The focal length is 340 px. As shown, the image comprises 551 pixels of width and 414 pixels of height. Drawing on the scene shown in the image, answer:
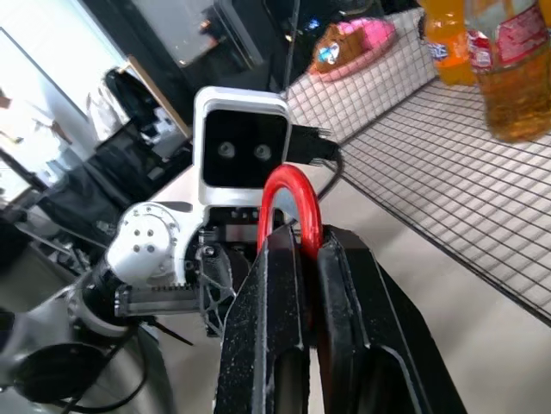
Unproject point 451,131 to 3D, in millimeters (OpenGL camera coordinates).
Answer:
(179, 76, -342)

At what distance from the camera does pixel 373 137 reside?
0.415m

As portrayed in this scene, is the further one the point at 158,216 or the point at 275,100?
the point at 158,216

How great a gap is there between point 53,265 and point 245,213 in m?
0.727

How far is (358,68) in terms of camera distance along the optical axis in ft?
2.001

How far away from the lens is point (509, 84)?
0.258 m

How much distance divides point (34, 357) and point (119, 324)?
6.2 cm

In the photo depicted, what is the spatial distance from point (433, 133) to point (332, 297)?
0.341 metres

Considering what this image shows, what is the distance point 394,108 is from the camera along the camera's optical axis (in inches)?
17.19

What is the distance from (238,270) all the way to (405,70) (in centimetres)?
45.2

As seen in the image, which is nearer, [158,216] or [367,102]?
[158,216]

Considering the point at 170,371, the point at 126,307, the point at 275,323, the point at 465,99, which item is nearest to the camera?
the point at 275,323

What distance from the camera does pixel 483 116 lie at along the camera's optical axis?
33.4cm

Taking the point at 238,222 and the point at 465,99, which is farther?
the point at 465,99

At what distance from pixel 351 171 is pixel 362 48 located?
1.117 feet

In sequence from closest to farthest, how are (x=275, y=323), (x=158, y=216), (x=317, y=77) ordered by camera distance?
(x=275, y=323) → (x=158, y=216) → (x=317, y=77)

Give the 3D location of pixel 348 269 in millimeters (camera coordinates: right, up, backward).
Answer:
(15, -13, -70)

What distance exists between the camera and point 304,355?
0.189ft

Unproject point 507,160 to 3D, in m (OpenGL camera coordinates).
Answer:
(0.193, 0.038, -0.279)

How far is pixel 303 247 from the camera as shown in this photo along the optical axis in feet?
0.268

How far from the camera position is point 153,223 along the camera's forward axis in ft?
0.832

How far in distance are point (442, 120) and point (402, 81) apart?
132 millimetres

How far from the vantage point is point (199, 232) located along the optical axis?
175mm
